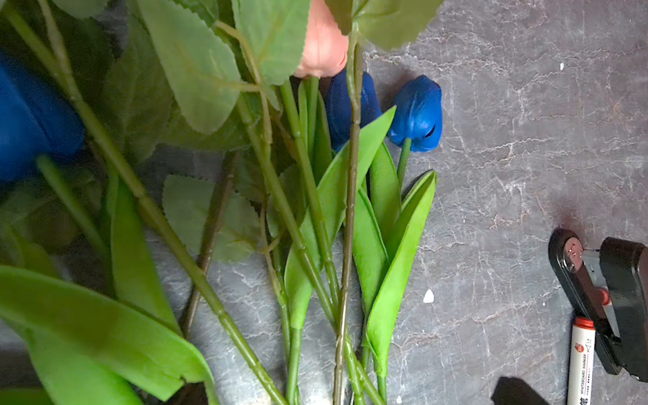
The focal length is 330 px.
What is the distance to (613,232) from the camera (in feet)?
1.03

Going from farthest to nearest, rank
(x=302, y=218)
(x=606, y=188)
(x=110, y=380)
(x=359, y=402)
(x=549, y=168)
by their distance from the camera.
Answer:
1. (x=606, y=188)
2. (x=549, y=168)
3. (x=359, y=402)
4. (x=302, y=218)
5. (x=110, y=380)

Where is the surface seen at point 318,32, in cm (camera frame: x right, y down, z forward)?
(-0.2, -7.6, 16.2)

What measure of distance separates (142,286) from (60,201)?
4.1 cm

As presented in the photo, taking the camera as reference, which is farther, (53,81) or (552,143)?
(552,143)

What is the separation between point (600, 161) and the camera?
309 millimetres

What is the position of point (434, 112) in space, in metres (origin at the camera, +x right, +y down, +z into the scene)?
(0.065, -0.049, 0.189)

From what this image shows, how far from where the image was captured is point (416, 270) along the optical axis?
21.7 cm

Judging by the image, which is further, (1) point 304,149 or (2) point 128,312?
(1) point 304,149

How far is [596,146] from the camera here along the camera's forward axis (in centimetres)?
30.7

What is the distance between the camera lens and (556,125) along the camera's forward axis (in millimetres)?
283

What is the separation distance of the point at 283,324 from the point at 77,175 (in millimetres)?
107

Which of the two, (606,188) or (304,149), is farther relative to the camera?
(606,188)

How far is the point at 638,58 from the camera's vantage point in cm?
34.8

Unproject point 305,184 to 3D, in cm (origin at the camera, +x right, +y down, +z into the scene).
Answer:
(-0.8, -0.8, 15.5)

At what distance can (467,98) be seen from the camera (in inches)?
9.51

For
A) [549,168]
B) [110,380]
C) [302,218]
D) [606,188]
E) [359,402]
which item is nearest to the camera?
[110,380]

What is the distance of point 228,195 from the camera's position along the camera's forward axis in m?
0.17

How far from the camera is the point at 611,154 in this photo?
31.8 centimetres

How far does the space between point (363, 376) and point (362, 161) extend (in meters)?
0.11

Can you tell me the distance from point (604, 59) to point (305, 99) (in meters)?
0.34

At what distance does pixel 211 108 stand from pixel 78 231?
0.229 ft

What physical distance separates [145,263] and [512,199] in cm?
25.2
